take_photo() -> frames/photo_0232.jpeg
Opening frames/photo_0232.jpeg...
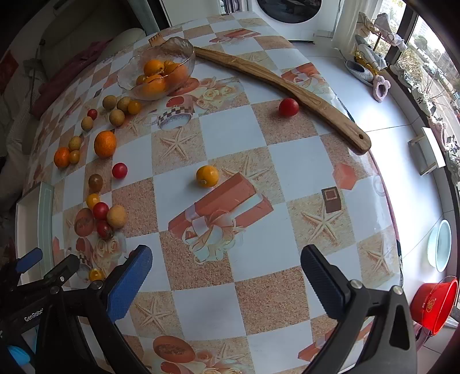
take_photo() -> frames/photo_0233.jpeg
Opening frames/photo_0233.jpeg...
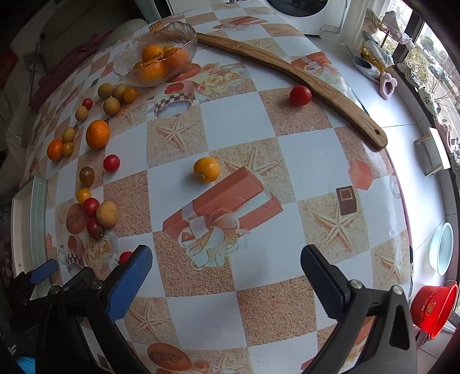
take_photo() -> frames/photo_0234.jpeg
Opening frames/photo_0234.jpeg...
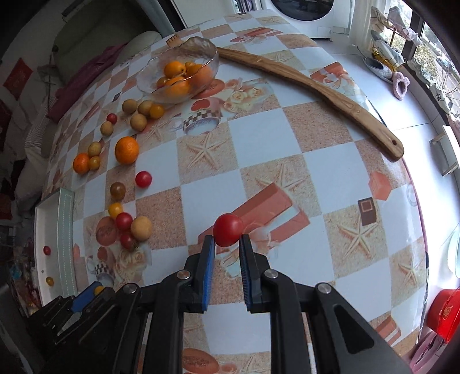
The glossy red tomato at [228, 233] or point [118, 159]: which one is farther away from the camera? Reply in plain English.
Point [118, 159] is farther.
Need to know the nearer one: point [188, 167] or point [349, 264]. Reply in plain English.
Point [349, 264], by the look of it.
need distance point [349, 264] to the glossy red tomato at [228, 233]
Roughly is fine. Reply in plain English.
Approximately 0.12 m.
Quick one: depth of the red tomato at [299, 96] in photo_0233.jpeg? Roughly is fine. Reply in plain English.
0.14 m.
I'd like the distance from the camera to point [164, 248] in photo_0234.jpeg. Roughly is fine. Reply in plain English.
Around 0.17 m.
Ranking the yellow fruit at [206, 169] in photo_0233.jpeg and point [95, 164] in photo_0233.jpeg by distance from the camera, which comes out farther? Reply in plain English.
Probably point [95, 164] in photo_0233.jpeg.
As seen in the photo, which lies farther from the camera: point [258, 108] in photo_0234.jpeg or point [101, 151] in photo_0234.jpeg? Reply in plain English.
I think point [101, 151] in photo_0234.jpeg.
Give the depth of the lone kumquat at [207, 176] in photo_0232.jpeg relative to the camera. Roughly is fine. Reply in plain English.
0.16 m, roughly.
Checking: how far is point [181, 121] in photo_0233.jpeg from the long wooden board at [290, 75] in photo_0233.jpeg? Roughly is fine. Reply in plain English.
Just about 0.14 m.
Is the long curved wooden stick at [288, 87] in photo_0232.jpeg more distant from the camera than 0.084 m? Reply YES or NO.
YES
